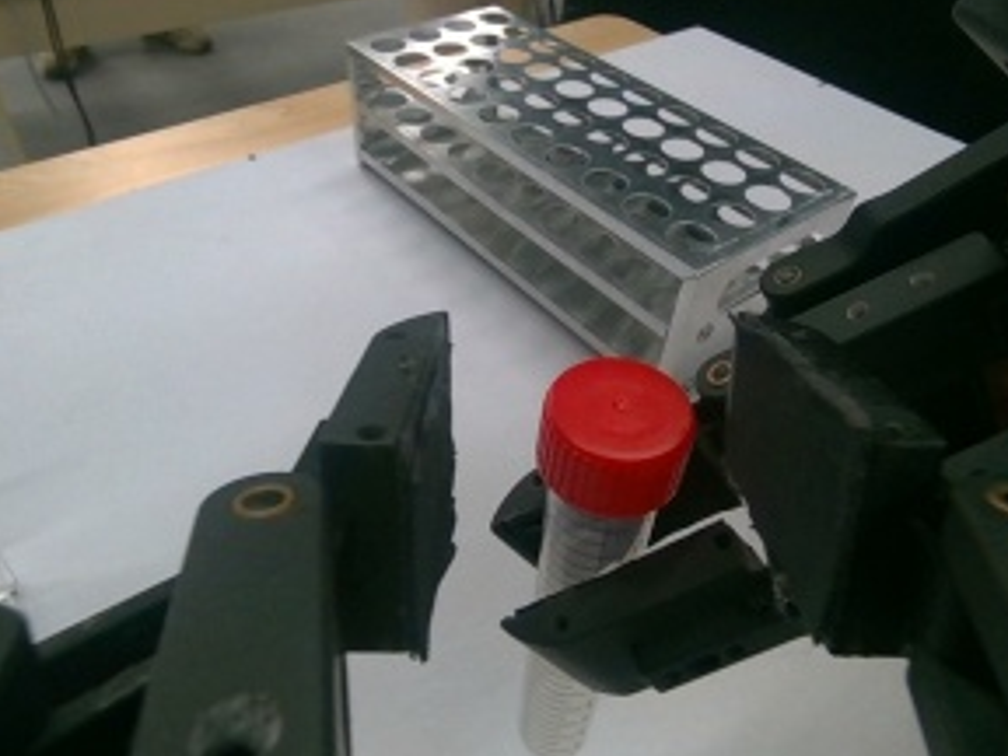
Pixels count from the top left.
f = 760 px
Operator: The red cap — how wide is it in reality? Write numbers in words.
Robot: Nineteen millimetres
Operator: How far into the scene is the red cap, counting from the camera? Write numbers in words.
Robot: Ninety-nine millimetres
